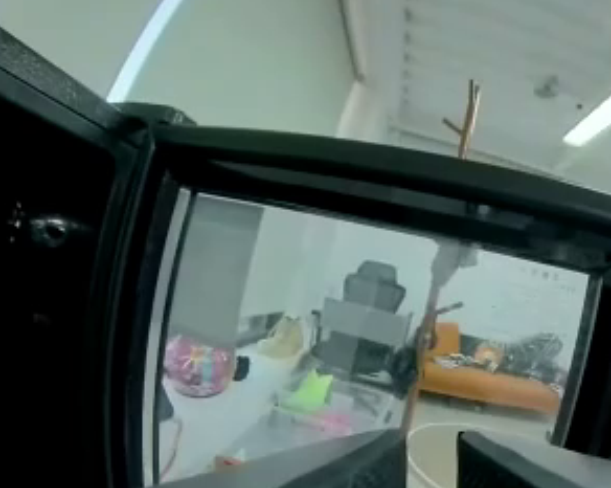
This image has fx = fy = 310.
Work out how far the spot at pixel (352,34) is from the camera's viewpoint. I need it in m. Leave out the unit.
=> 2.0
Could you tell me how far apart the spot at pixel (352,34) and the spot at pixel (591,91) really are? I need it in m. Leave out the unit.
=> 1.9
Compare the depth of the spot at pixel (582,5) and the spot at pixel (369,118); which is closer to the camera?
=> spot at pixel (582,5)
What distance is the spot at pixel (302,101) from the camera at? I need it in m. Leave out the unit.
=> 1.8
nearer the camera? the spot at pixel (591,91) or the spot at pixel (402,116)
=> spot at pixel (591,91)
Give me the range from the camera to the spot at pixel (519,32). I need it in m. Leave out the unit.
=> 1.7
